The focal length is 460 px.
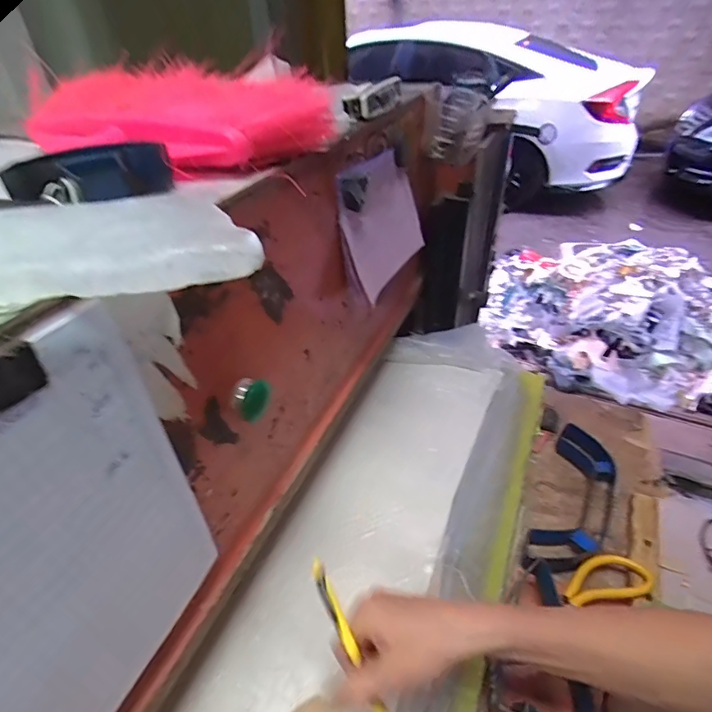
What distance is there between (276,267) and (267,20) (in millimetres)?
1456

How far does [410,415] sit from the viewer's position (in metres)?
0.749

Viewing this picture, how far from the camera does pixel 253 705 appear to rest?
44.2 centimetres

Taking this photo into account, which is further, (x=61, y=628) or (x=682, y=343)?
(x=682, y=343)

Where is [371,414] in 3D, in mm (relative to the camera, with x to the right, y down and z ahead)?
(27, 98, 764)

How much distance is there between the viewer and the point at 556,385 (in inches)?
81.76

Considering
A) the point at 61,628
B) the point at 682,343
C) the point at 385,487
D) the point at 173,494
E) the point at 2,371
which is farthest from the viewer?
the point at 682,343

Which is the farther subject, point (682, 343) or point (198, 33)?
point (682, 343)

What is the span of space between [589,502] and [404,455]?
27.0 cm

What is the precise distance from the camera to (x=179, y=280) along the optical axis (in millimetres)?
242

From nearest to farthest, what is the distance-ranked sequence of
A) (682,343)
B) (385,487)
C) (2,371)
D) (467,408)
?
1. (2,371)
2. (385,487)
3. (467,408)
4. (682,343)

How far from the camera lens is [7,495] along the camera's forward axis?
22.6cm

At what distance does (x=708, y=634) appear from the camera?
1.195ft

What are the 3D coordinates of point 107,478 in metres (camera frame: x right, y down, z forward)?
(-0.154, 0.076, 0.283)

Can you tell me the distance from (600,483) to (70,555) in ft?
2.187

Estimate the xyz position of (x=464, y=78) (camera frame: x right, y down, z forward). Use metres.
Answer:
(0.211, -0.538, 0.884)

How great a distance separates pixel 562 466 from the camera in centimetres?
70.0

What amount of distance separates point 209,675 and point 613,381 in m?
2.229

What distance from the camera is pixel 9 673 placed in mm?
244

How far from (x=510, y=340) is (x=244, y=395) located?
86.75 inches

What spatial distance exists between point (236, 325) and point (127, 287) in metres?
0.144

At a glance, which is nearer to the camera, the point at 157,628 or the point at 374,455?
the point at 157,628

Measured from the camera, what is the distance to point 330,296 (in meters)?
0.542
